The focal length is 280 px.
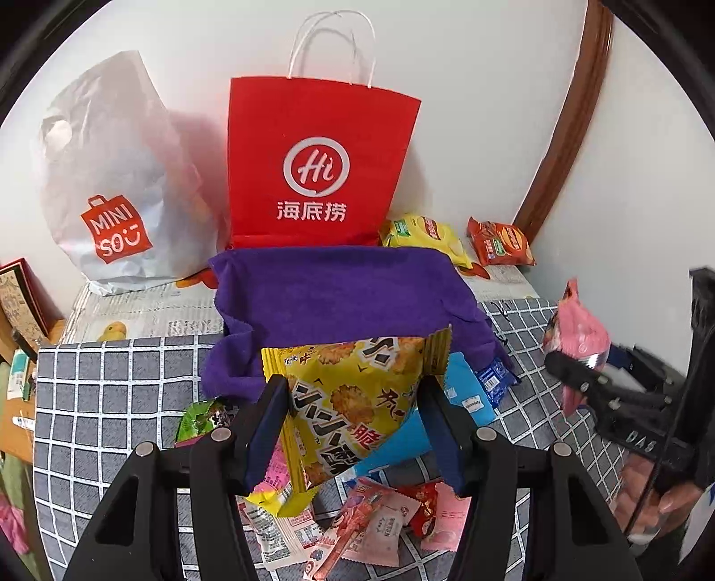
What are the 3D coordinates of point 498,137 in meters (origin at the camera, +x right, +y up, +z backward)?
(0.310, 0.366, -0.437)

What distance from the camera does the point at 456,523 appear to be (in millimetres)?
169

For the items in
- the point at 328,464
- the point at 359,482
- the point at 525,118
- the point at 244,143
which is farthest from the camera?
the point at 525,118

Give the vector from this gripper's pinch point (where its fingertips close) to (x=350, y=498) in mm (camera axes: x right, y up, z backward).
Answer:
(-2, -125, -64)

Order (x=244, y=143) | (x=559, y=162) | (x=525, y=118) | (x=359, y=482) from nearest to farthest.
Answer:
(x=359, y=482) < (x=244, y=143) < (x=525, y=118) < (x=559, y=162)

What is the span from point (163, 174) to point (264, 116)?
13.0 centimetres

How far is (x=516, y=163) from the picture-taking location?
1.632 feet

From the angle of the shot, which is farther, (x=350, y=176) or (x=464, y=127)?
(x=464, y=127)

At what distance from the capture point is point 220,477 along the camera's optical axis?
0.052 m

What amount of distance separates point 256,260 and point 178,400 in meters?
0.214

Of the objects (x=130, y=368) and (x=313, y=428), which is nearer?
(x=313, y=428)

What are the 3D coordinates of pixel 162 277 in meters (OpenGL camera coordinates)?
(-0.272, 0.047, -0.323)

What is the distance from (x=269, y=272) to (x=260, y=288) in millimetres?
29

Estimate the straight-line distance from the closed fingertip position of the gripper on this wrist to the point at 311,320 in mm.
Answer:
215

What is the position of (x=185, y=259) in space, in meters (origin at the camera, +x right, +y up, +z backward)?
(-0.229, 0.069, -0.321)

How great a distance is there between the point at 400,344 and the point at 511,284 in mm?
536

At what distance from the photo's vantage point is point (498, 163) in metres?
0.490

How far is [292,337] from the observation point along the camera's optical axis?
12.39 inches

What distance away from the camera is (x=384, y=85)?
0.326m

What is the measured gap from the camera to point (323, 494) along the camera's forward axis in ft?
0.682

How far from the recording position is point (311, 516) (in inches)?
6.95

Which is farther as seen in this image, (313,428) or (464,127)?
(464,127)

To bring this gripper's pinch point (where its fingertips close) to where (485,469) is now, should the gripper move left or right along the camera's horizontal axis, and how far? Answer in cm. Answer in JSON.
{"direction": "right", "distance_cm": 3.4}

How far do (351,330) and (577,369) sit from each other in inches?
10.08

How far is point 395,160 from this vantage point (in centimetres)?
32.2

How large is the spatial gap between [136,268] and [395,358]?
1.204 feet

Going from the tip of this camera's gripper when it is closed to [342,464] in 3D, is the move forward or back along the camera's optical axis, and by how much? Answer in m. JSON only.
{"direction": "back", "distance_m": 0.033}
